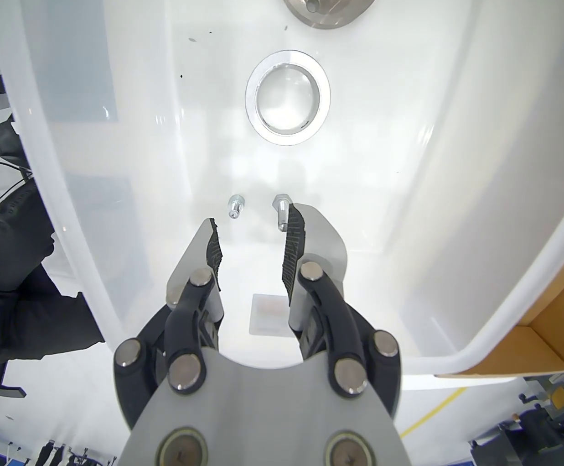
(1) How far off is the spot at pixel (36, 210) from whoever took this picture (mm)?
Solution: ~524 millimetres.
(2) Estimate how far from the lens the spot at pixel (364, 149) is. (Unit: mm)
Solution: ~152 millimetres.
(3) The spot at pixel (335, 101) or the spot at pixel (300, 247), which one's closer?
Solution: The spot at pixel (300, 247).
(4) How far apart, point to point, are the spot at pixel (300, 247) and the spot at pixel (113, 107) (mm)?
Solution: ~147 millimetres.
(5) Guess how far the spot at pixel (317, 124) is from the lens. (Unit: mm)
Solution: ~140 millimetres.
(6) In this picture, how far from the camera is the spot at pixel (339, 137) (mm)?
Solution: ~146 millimetres.
(7) please estimate depth for the spot at pixel (113, 107)
(Unit: mm)
Solution: ~127 millimetres.
